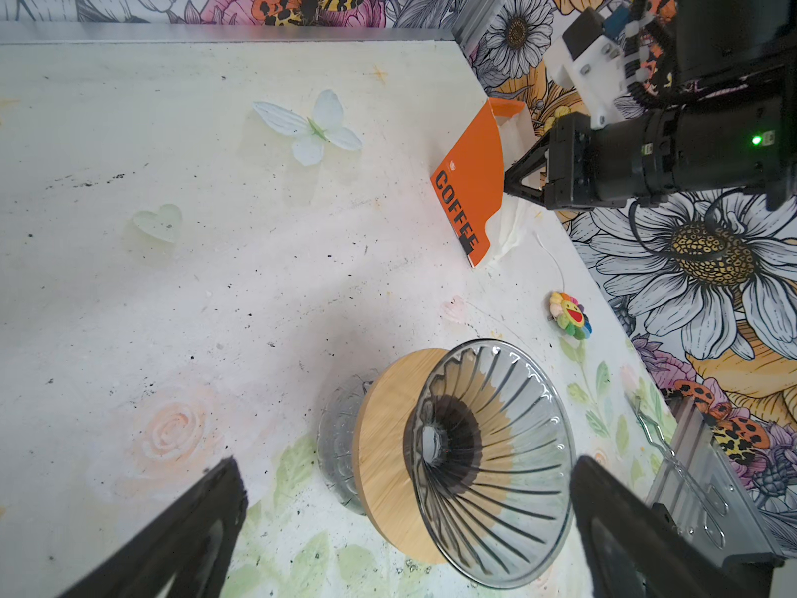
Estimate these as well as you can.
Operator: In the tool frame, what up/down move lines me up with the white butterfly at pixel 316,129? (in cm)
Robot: up by 6.6 cm
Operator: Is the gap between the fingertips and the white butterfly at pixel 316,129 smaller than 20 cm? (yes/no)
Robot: no
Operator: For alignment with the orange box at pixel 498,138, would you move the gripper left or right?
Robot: right
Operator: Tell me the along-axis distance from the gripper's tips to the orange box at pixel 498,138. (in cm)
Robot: 30.2 cm
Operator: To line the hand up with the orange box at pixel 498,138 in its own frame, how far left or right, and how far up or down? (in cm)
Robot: right by 9.4 cm; up by 6.2 cm
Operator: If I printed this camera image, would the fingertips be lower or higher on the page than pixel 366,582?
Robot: higher
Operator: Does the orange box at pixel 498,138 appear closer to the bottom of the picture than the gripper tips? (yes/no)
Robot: no
